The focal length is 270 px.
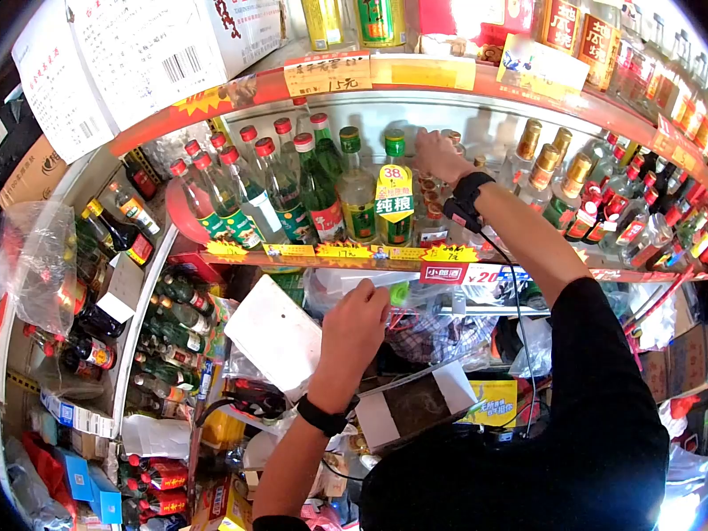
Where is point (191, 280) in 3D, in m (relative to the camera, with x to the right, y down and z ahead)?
(-0.718, 0.062, 1.051)

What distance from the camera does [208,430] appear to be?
0.882 m

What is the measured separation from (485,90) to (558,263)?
214 mm

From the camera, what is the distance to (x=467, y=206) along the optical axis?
383 millimetres

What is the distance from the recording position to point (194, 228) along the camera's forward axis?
2.510 ft

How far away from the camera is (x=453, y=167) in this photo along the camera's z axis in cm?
36.8

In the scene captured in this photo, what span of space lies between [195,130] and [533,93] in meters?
0.963

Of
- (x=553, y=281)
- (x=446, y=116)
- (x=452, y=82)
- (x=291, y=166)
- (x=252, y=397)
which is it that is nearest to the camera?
(x=452, y=82)

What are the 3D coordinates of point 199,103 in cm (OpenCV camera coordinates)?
(-19.6, -20.6, 25.8)

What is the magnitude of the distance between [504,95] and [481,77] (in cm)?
3.4

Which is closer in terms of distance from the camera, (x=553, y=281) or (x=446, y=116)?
(x=553, y=281)

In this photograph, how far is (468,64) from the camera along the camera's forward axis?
0.199 metres

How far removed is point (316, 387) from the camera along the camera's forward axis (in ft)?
1.054

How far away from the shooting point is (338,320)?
0.343 m

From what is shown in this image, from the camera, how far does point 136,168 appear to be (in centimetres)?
78.0

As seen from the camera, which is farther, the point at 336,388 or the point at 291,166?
the point at 291,166

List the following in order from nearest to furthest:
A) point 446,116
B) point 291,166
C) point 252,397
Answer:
point 291,166, point 446,116, point 252,397

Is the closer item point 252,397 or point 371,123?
point 371,123

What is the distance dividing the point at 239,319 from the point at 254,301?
8.7cm

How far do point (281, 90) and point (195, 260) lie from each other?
0.896m

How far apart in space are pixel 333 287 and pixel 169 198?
0.592 meters

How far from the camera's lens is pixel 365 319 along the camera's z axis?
32.6 centimetres

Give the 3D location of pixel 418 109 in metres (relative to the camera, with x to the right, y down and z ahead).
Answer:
(0.154, -0.377, 0.567)
